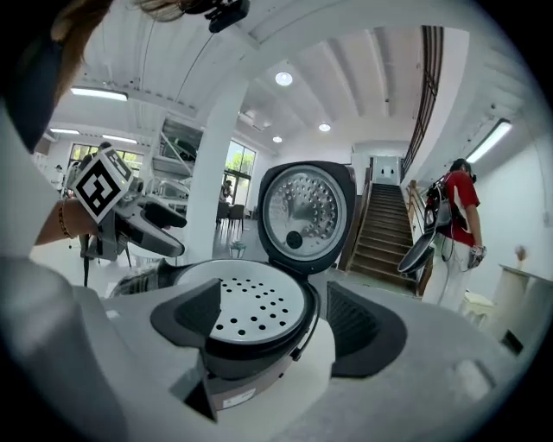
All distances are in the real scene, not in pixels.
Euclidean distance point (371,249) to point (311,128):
6.18 meters
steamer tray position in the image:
(242,306)
